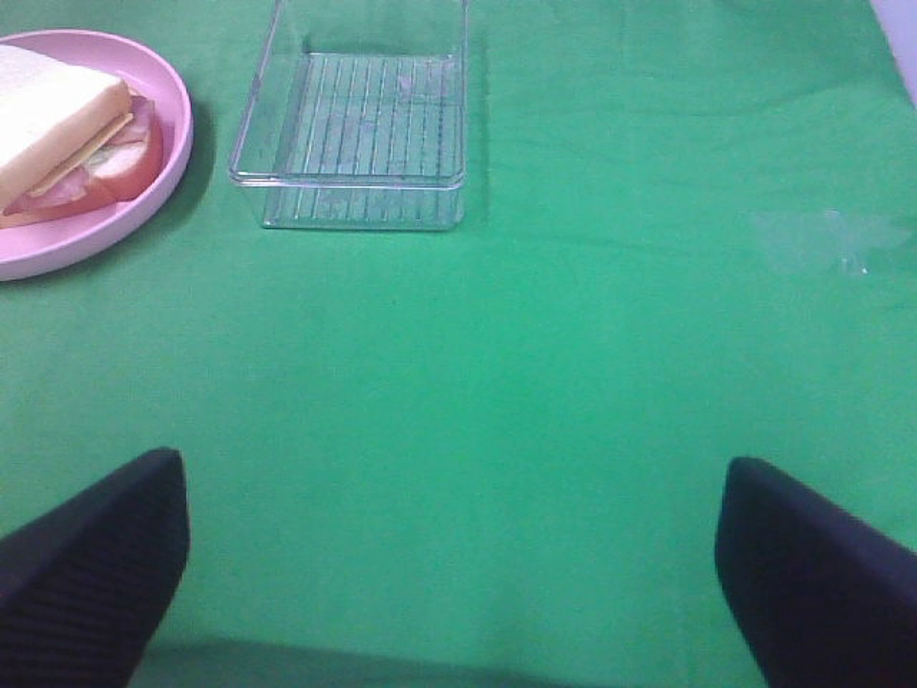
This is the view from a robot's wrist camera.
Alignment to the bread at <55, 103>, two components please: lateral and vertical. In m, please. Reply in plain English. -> It needs 0.240 m to the left and 0.037 m up.
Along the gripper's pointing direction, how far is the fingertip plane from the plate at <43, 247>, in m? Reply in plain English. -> It's 0.307 m.
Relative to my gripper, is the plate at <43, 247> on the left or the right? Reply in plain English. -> My answer: left.
